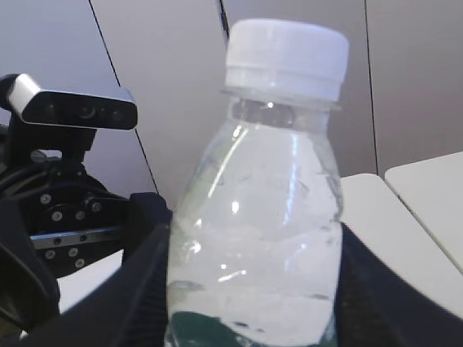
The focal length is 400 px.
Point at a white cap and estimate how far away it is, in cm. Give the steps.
Pixel: (281, 58)
Edges: (227, 50), (347, 67)
Size in pixels = sqrt((347 - 227)**2 + (67 - 50)**2) = 121 px
True size ~ 3.1 cm
Depth = focal length * true size / size in pixels = 400 * 3.1 / 121 = 10.2 cm
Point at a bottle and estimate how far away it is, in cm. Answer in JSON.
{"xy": [254, 254], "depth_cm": 8.9}
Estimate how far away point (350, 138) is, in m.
1.402
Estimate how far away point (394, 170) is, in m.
0.784
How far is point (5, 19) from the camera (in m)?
1.156
